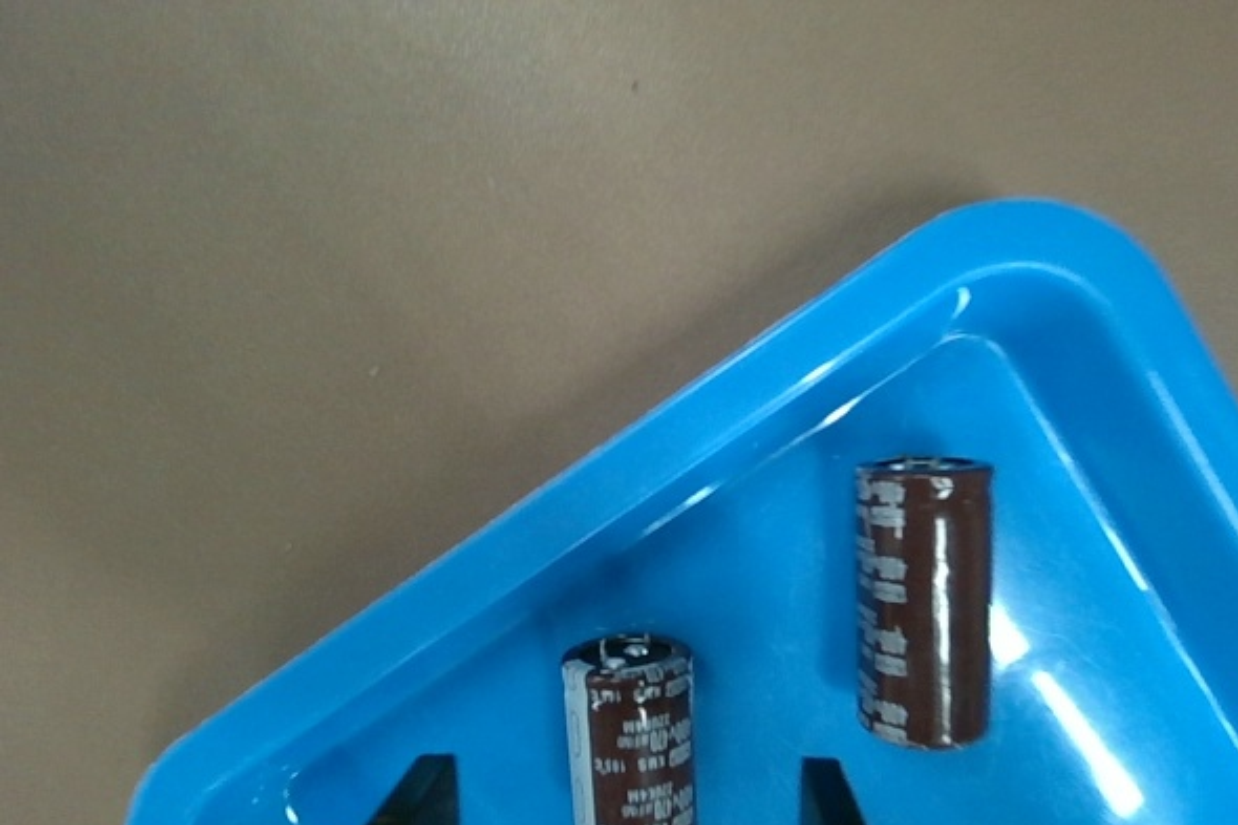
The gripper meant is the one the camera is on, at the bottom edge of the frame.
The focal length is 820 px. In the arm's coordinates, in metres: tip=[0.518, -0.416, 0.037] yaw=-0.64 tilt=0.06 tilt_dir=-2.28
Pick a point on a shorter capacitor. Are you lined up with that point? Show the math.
Shorter capacitor: at (632, 748)
Where the gripper would land: (631, 786)
Gap right in the image ≈ 0.001 m
Gap up in the image ≈ 0.009 m
Image right, in the arm's axes = (cos(yaw), sin(yaw)) = (cos(-0.64), sin(-0.64)) = (0.802, -0.597)
Image up, in the arm's axes = (-sin(yaw), cos(yaw)) = (0.597, 0.802)
Move = gap right × image right + gap up × image up = 0.001 × (0.802, -0.597) + 0.009 × (0.597, 0.802) = (0.006, 0.007) m
Goal = tip + move = (0.518, -0.416) + (0.006, 0.007) = (0.524, -0.409) m
Distance to move = √(0.006² + 0.007²) = 0.009 m
Lined up (within 0.02 m)? 0.009 < 0.02, so yes
